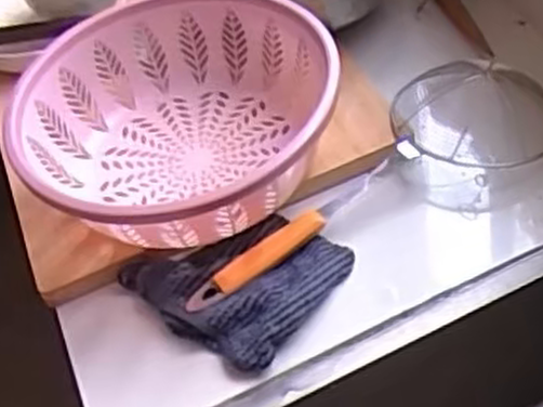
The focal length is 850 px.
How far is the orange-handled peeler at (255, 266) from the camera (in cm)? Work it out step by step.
Edge pixels: (186, 308), (323, 216)
Actual span: about 14.2 cm
Span in pixels = sqrt((323 - 186)^2 + (308 - 216)^2) = 165 px
Depth = focal length * actual span / span in pixels = 850 * 14.2 / 165 = 73.2 cm
